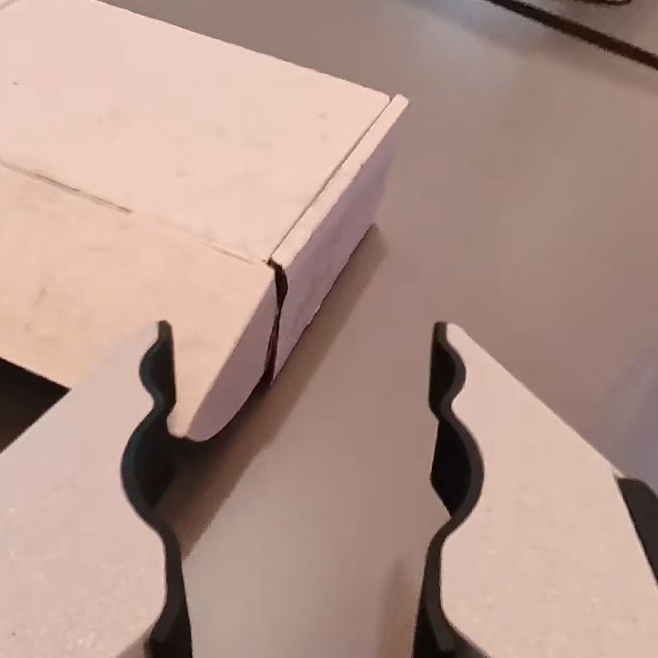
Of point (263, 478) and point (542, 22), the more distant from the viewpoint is point (542, 22).
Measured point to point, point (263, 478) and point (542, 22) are 38 cm apart.
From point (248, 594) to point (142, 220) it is 10 cm.
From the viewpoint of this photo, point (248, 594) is 17 cm away.
